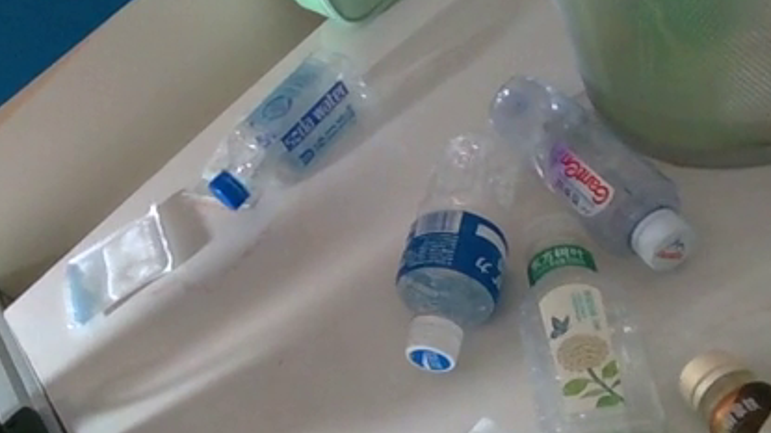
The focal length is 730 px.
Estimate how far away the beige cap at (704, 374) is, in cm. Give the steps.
Actual size ~ 3.0 cm
Endpoints: (682, 393), (731, 353)
Size in the image = sqrt((731 - 682)**2 + (393 - 353)**2) = 63 px
Depth = focal length * actual size / size in the image = 730 * 3.0 / 63 = 34.8 cm
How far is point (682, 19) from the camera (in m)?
0.381
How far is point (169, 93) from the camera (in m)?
0.786
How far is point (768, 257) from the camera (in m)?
0.409
